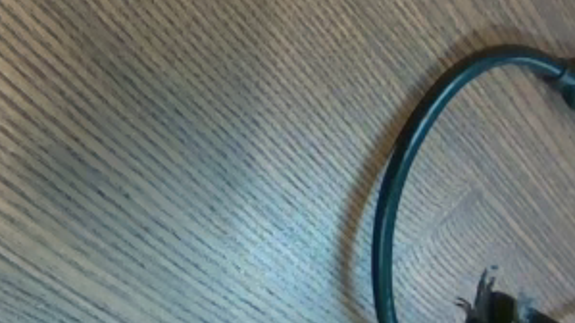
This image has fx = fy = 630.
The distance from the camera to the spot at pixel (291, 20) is 15 centimetres.
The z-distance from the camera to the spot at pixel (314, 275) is 19 centimetres.
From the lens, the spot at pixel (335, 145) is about 17 centimetres away.
